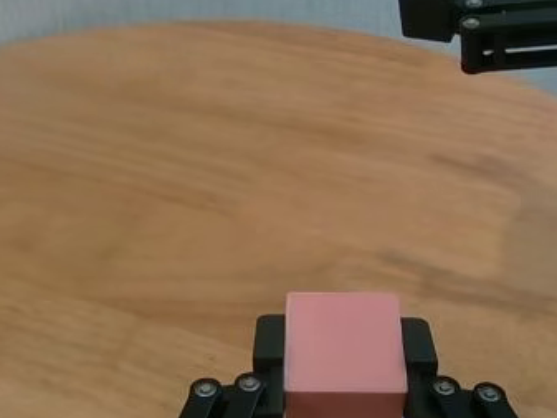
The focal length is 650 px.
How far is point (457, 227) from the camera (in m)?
0.342
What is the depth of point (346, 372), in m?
0.161
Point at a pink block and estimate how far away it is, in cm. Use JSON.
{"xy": [344, 351], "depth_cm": 16.6}
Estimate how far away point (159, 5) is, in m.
0.563
